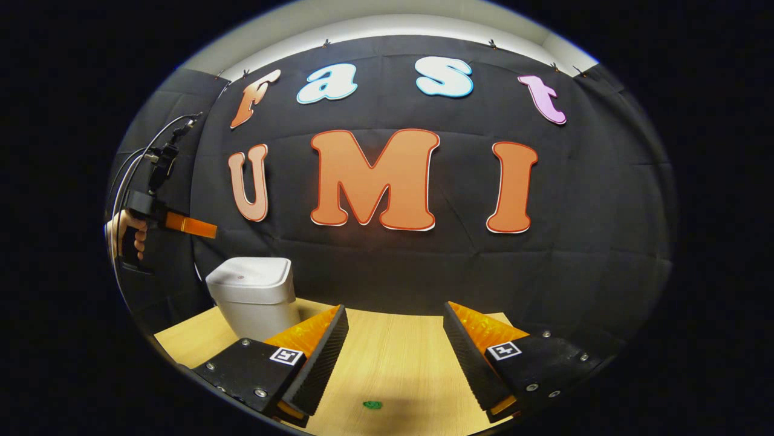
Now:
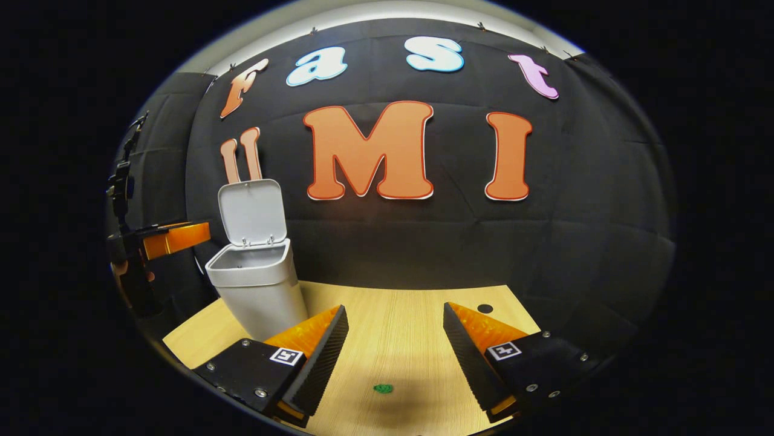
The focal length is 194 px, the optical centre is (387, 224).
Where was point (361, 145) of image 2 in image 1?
[366, 173]
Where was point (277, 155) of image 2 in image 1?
[283, 176]
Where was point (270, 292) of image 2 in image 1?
[268, 309]
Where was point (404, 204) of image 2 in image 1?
[406, 235]
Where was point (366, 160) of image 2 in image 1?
[370, 188]
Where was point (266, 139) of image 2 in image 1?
[273, 158]
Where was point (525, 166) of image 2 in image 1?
[528, 198]
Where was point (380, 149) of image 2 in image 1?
[384, 179]
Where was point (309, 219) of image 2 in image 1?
[312, 242]
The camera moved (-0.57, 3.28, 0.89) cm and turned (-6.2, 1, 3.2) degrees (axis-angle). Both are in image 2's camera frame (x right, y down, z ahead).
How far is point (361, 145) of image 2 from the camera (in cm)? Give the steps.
Match in image 1: (366, 173)
Lens distortion: too large to triangulate
Depth by eye ≈ 47.9 cm
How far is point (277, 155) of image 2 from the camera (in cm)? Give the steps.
Match in image 1: (283, 176)
Lens distortion: too large to triangulate
Depth by eye ≈ 50.9 cm
